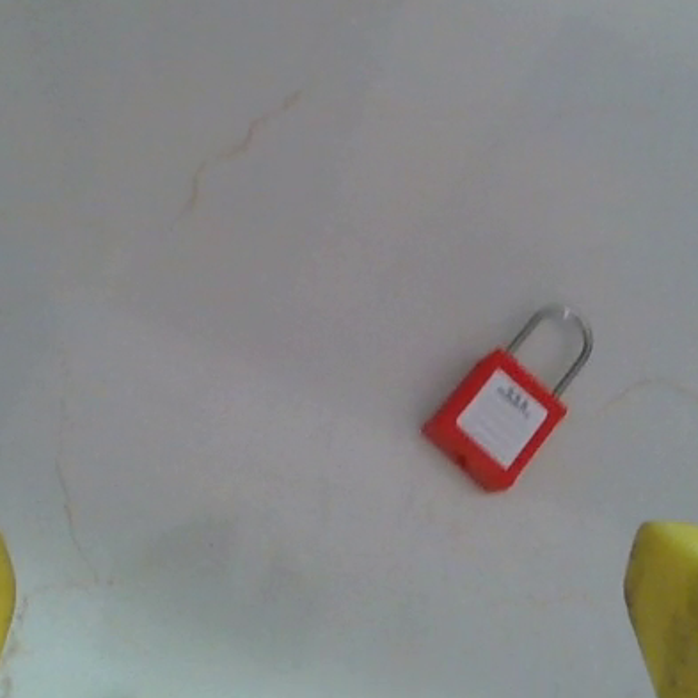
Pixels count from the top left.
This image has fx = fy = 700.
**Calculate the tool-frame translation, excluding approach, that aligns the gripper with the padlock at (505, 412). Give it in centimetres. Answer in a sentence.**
The sideways and vertical offset from the gripper's axis to the padlock at (505, 412) is 7.7 cm right and 9.0 cm down.

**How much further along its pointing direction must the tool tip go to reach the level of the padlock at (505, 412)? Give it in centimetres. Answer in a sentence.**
Along the gripper's pointing direction, the padlock at (505, 412) lies ahead of the fingertips by 16.5 cm.

